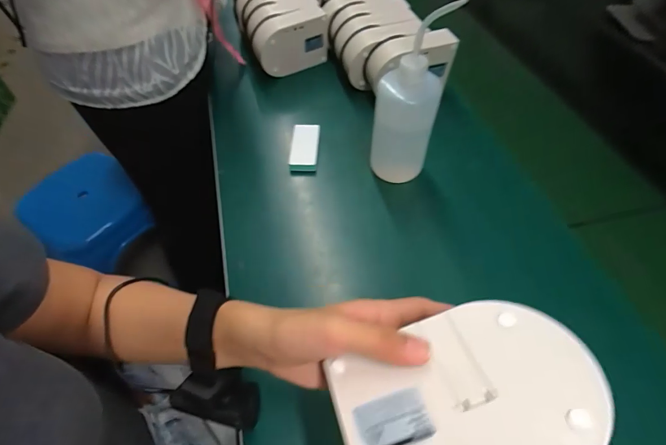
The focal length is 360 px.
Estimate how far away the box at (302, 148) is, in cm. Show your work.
Endpoints: (306, 124), (301, 172)
Actual size ~ 7.8 cm
Size in pixels = sqrt((306 - 301)**2 + (172 - 124)**2) = 48 px
Depth = focal length * actual size / size in pixels = 360 * 7.8 / 48 = 58.5 cm
